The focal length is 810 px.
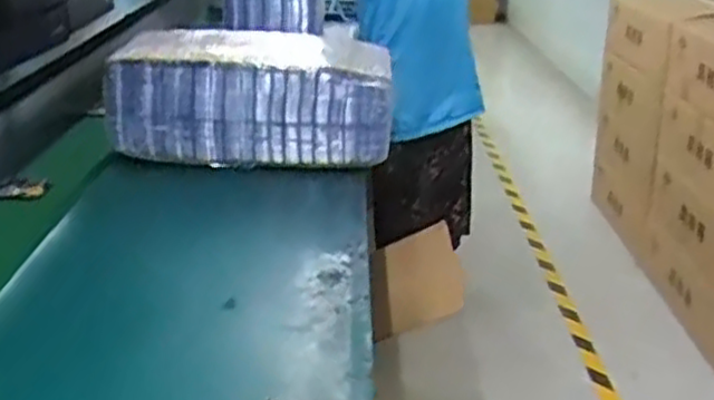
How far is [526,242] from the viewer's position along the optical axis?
2.792m

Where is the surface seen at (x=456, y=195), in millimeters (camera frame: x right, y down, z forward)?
(282, -13, 2299)

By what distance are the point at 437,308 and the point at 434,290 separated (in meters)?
0.062

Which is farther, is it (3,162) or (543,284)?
(543,284)

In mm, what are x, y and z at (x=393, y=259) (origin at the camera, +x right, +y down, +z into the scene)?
(81, 133, 1829)

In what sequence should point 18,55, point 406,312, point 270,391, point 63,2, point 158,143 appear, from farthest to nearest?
1. point 406,312
2. point 63,2
3. point 18,55
4. point 158,143
5. point 270,391

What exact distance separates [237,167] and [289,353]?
0.460 meters

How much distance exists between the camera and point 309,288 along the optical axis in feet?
2.709

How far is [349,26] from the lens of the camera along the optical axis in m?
2.039

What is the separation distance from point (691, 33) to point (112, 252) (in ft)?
5.325

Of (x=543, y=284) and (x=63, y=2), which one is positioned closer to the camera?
(x=63, y=2)

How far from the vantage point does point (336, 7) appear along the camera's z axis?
2109 millimetres

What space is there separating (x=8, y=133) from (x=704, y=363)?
1.797 meters

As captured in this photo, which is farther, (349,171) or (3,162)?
(3,162)

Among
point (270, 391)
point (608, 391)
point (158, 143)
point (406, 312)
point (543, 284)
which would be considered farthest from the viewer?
point (543, 284)

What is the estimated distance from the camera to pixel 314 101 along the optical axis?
109.3 cm

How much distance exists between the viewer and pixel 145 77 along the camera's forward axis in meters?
1.085

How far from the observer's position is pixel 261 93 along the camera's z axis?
1084 millimetres

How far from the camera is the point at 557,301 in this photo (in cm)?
246.7

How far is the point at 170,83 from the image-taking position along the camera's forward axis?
1.087m

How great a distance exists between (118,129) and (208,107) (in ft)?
0.432

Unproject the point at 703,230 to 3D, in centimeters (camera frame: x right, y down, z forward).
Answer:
(96.3, 8.4, 226.5)

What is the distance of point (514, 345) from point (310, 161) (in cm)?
126.4
